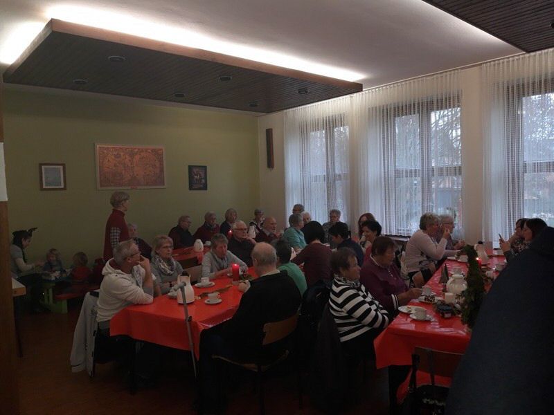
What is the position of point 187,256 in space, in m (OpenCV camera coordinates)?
(-1.33, 0.73, 5.97)

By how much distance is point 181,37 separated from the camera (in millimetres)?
4312

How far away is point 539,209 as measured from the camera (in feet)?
17.3

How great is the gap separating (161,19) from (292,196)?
509 centimetres

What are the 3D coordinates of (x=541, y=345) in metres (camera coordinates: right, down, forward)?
(0.21, 0.11, 0.31)

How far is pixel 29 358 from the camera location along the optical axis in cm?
417

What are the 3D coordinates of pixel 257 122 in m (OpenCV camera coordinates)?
(-0.44, -1.94, 9.21)

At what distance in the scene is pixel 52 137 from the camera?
650 centimetres

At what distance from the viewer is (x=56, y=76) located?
192 inches

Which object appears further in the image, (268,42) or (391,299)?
(268,42)

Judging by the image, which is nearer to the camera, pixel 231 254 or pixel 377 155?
pixel 231 254

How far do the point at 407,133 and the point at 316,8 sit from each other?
349 cm

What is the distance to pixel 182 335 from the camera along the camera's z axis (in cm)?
291

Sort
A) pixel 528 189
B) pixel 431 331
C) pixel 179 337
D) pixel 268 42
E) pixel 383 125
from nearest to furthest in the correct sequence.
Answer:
1. pixel 431 331
2. pixel 179 337
3. pixel 268 42
4. pixel 528 189
5. pixel 383 125

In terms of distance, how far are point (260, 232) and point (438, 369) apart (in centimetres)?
479

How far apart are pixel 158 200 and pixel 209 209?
113 cm

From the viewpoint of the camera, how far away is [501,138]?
5.59m

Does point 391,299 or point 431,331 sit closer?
point 431,331

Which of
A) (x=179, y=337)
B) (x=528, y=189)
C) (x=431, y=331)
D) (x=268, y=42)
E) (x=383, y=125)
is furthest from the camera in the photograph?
(x=383, y=125)

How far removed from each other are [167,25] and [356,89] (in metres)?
3.28

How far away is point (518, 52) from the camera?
17.1 ft

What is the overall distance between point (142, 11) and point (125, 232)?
2413mm

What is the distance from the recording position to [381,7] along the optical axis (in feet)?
12.1
